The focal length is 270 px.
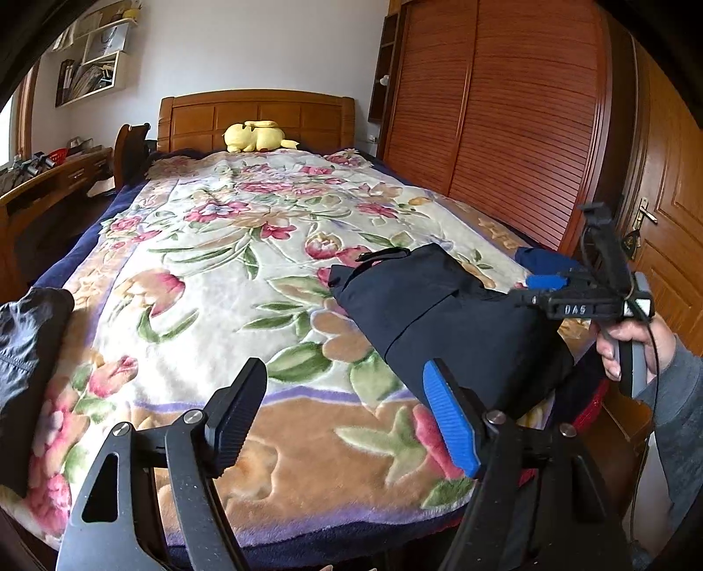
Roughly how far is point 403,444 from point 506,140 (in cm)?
112.9

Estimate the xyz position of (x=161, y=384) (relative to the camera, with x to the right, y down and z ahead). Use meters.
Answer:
(-0.215, 0.105, 0.252)

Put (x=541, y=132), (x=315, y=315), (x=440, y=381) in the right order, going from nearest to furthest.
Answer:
(x=440, y=381) < (x=315, y=315) < (x=541, y=132)

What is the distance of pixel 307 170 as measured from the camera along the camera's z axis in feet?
4.073

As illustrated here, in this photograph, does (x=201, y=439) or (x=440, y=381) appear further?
(x=440, y=381)

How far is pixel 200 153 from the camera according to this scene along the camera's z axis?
1327 mm

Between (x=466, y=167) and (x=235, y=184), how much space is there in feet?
3.353

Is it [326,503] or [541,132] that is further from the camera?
[541,132]

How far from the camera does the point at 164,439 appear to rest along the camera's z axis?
6.5 centimetres

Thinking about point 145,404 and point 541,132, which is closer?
point 145,404

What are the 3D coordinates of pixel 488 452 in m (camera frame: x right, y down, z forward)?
(0.043, 0.047, 0.062)

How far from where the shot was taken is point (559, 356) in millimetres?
285

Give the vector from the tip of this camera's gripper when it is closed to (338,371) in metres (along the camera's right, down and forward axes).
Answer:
(-0.008, 0.056, 0.184)

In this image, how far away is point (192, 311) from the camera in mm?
364

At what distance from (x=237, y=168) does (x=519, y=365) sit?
4.723 feet

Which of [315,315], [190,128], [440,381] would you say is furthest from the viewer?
[190,128]

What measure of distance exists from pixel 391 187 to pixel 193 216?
0.734 m

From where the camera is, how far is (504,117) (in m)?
0.779

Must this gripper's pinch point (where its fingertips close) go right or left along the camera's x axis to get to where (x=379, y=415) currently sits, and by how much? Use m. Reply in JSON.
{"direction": "right", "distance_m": 0.037}

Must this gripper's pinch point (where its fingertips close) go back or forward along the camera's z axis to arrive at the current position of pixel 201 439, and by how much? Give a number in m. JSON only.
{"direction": "back", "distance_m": 0.063}

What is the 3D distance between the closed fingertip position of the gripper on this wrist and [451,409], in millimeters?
60

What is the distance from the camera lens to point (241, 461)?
19.7 centimetres

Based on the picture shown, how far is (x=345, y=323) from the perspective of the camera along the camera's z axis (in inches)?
15.51

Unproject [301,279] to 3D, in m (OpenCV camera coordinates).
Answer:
(-0.078, -0.028, 0.479)

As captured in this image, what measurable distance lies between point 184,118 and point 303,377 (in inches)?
74.63

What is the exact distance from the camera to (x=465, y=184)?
108.4 centimetres

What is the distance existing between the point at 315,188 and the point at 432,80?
962 mm
